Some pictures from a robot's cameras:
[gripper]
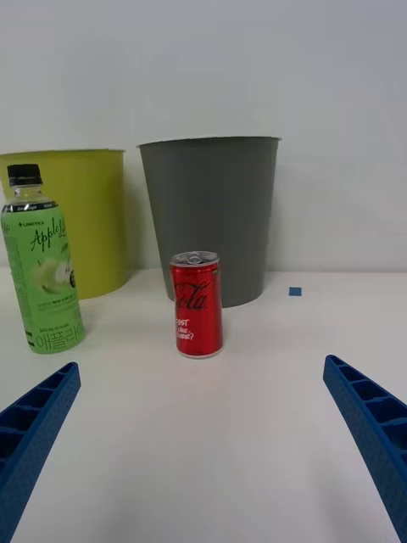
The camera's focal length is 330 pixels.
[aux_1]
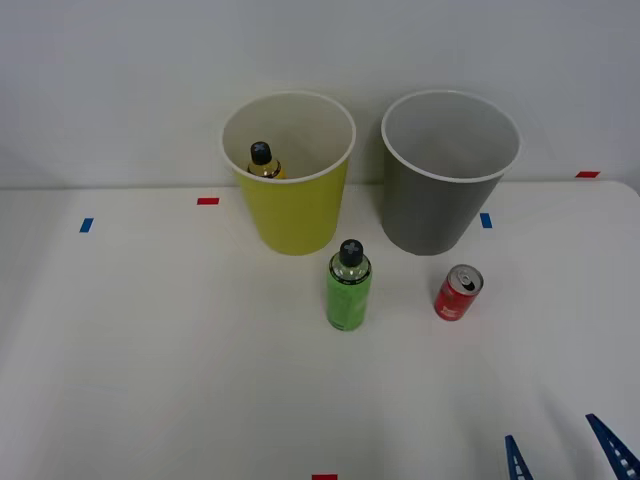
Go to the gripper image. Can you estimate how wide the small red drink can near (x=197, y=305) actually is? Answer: Best guess: 4.8 centimetres.
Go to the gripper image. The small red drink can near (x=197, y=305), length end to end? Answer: Somewhere around 11.2 centimetres.
